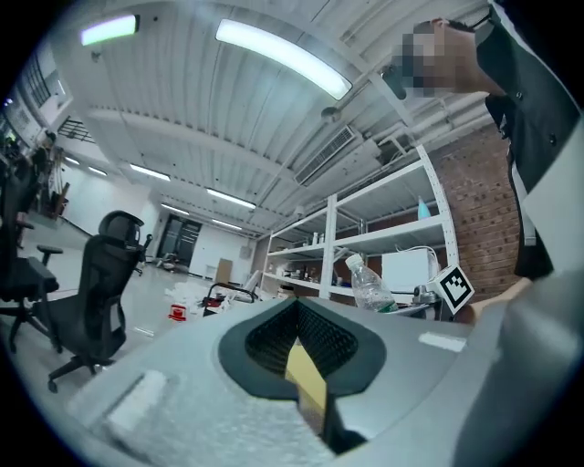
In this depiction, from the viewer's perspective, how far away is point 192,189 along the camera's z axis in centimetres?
342.7

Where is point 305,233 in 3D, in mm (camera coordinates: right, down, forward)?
(200, 47, 2409)

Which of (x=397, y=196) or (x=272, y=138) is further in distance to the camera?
(x=272, y=138)

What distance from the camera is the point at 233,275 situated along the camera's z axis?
5667 mm

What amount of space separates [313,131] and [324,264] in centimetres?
169.8

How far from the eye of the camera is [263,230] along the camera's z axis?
565.0 cm

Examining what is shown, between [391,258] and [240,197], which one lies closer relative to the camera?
[391,258]

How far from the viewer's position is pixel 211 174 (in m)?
2.827

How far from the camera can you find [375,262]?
4.696 feet

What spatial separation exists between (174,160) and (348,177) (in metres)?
3.628

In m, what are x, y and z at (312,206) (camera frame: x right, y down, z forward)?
(0.391, -0.500, 2.852)

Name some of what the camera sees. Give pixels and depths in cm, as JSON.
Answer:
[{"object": "bottle", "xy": [370, 285], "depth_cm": 19.9}]

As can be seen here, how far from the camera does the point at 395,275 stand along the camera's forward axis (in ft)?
2.331

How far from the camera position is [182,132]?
156.2cm

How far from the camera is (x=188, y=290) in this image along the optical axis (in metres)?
2.716

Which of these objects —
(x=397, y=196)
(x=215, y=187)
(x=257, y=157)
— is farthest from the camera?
(x=215, y=187)

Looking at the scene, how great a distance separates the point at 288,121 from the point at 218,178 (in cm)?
223.7

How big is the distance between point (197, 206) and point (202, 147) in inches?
135.58
